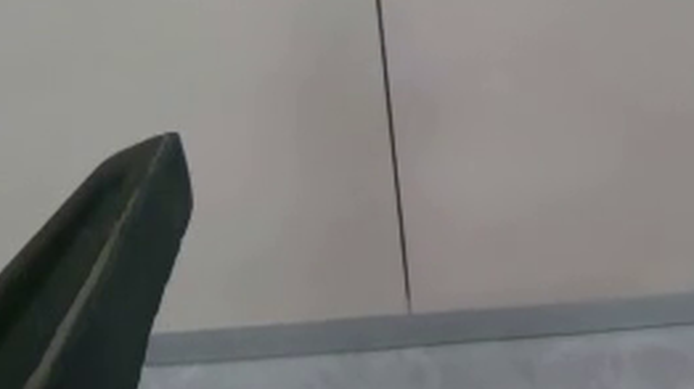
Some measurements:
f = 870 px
> Let me know the depth of the spot at pixel <602, 78>. Roughly is fine.
671 millimetres
> camera to the spot at pixel <597, 197> longer than camera to the spot at pixel <27, 17>? True or false?
true
> Quick check: how far is the spot at pixel <602, 78> from the spot at pixel <27, 17>? Roughly is fine.
430 millimetres
> What is the true 3D distance from the spot at pixel <475, 46> to the spot at pixel <475, 117>? Roughly is fine.
67 millimetres
> What's the distance between the spot at pixel <38, 123> and the spot at pixel <499, 334>? Roughly is fine.
524 millimetres
> Is the spot at pixel <499, 334> nearer the camera than the spot at pixel <475, 46>, or is it the reverse?
the spot at pixel <475, 46>
